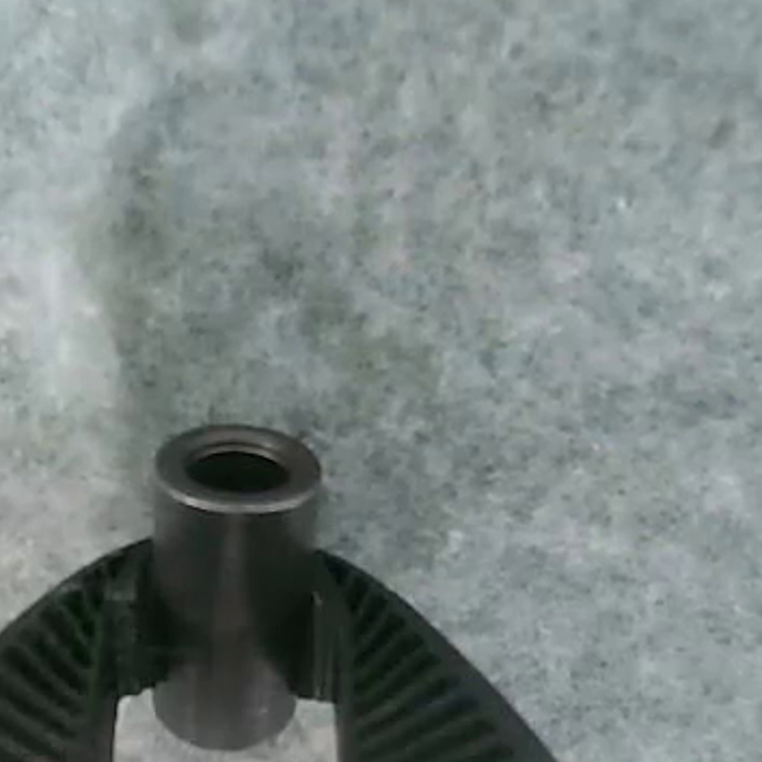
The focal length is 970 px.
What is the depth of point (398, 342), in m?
0.124
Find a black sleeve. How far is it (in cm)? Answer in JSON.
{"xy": [234, 549], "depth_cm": 10.5}
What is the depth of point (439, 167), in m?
0.118
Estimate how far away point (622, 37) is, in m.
0.114
